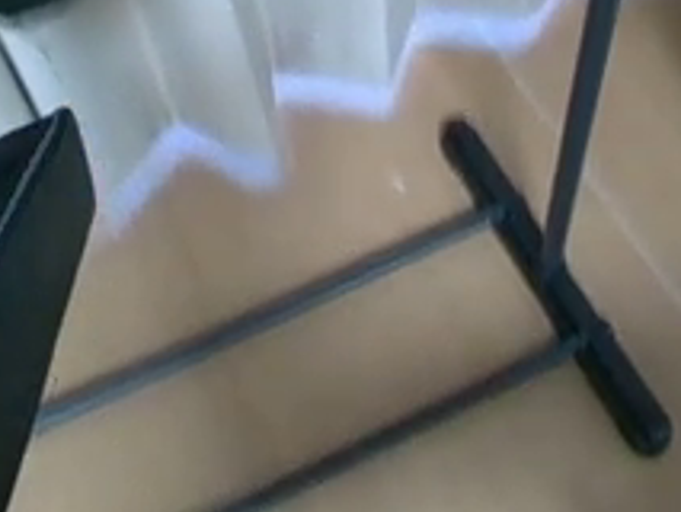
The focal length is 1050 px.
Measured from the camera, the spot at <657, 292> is 108 centimetres away.
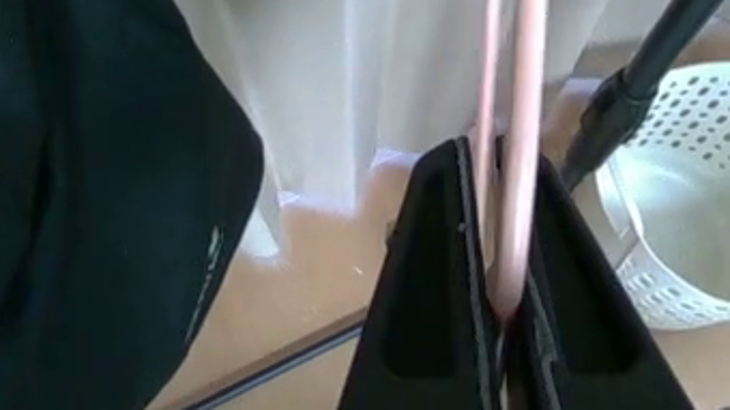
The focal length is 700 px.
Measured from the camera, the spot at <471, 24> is 95 centimetres away.
